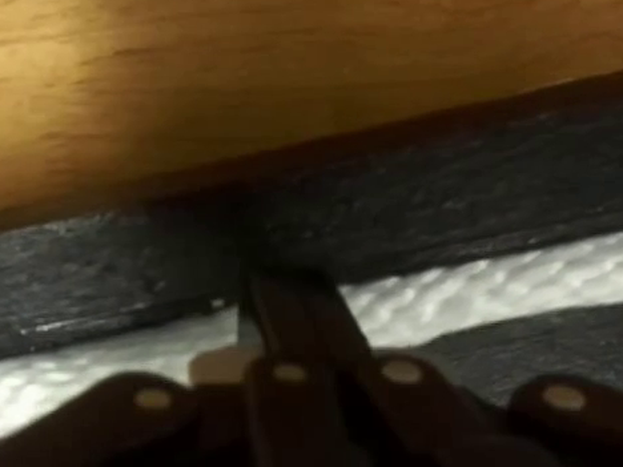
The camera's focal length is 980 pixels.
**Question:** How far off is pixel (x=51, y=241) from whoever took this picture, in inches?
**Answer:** 7.1 in.

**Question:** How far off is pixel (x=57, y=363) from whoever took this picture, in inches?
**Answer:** 7.4 in.

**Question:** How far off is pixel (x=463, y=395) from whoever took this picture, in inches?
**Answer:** 5.3 in.

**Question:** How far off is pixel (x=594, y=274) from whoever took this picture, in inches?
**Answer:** 7.8 in.

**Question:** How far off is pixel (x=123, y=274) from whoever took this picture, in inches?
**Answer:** 7.3 in.

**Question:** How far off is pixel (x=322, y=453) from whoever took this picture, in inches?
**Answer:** 4.1 in.

